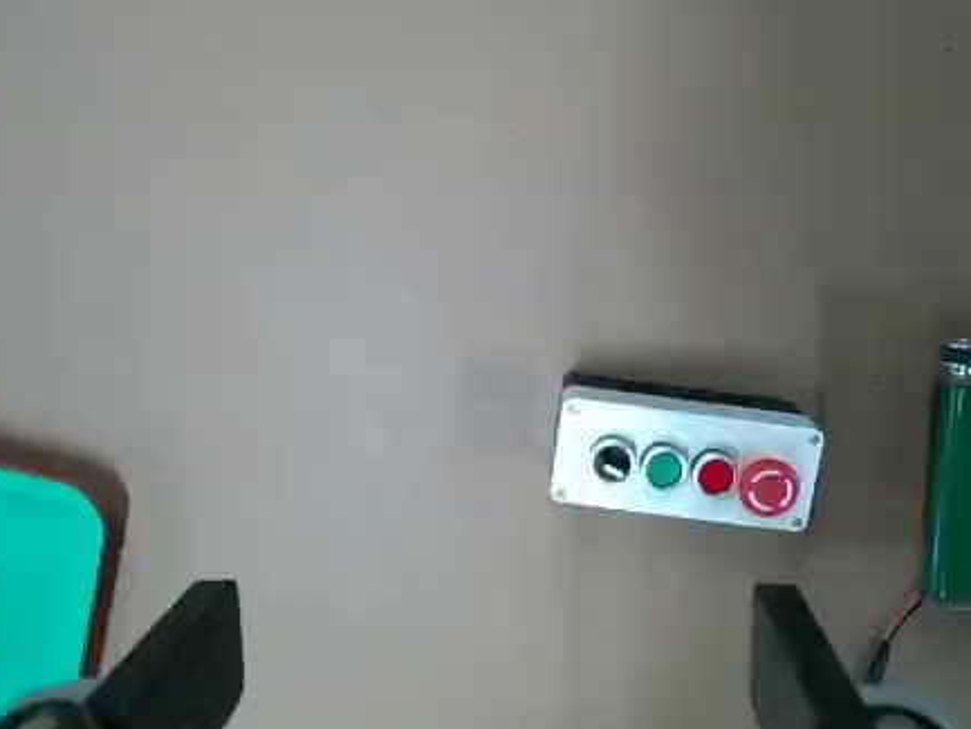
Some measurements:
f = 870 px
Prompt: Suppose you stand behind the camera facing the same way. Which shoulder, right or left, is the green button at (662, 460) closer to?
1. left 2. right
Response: 2. right

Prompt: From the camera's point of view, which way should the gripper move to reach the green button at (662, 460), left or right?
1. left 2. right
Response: 2. right

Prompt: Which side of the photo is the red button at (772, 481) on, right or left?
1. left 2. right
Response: 2. right

